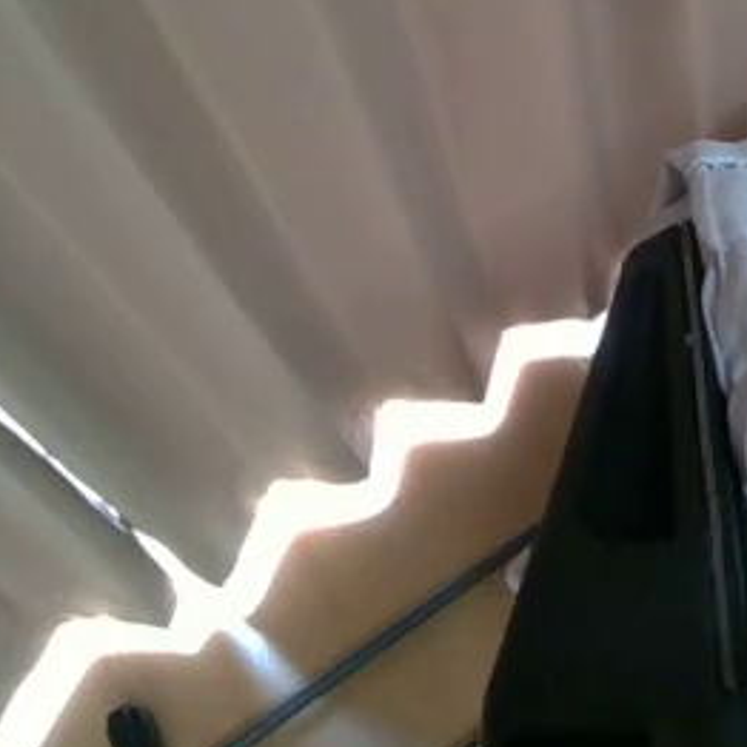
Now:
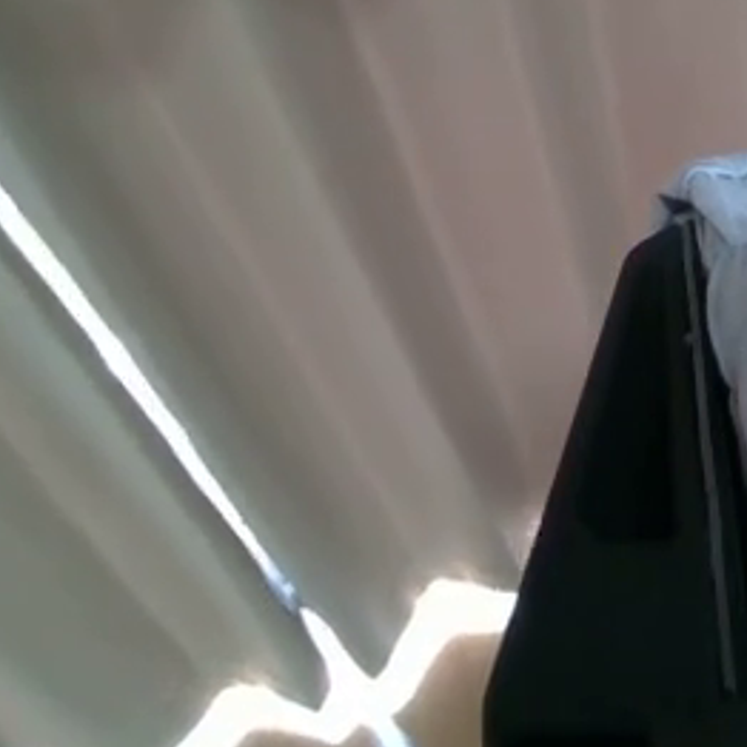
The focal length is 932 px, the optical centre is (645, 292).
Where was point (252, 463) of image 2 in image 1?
[46, 384]
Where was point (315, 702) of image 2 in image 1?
[162, 619]
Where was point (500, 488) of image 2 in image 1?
[330, 381]
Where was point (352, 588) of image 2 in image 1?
[185, 504]
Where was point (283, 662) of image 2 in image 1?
[121, 586]
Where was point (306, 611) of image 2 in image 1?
[137, 532]
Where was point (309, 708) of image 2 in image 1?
[157, 626]
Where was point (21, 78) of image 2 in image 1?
out of view
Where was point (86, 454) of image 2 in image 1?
out of view
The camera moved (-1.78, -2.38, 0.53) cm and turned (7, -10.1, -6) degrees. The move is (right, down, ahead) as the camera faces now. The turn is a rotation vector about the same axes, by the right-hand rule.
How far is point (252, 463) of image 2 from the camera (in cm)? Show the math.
Same point in image 1: (46, 384)
Lens distortion: small
Corrected for the turn = (46, 384) rotated by (-7, 10.1, 6) degrees = (238, 437)
Disparity in y = 437 - 463 = -26 px
Pixels from centre = 437 - 292 = 145 px
Depth = (focal length * move down - pixels from centre * move ahead) / disparity = (932 * (-2.38) - 145 * 0.53) / (-26) = (-2218.16 - 76.85) / (-26) = -2295.01 / (-26) = 88.3 cm
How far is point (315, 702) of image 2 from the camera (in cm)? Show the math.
Same point in image 1: (162, 619)
Lens distortion: small
Corrected for the turn = (162, 619) rotated by (-7, 10.1, 6) degrees = (302, 679)
Disparity in y = 679 - 702 = -23 px
Pixels from centre = 679 - 292 = 387 px
Depth = (focal length * move down - pixels from centre * move ahead) / disparity = (932 * (-2.38) - 387 * 0.53) / (-23) = (-2218.16 - 205.11) / (-23) = -2423.27 / (-23) = 105.4 cm
